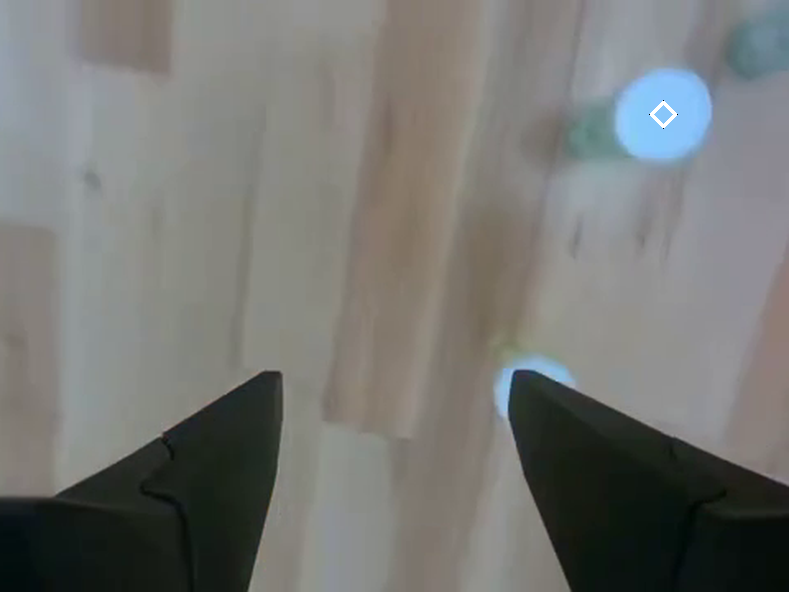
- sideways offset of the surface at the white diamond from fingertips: 3 inches right.
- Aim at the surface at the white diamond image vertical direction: Up.
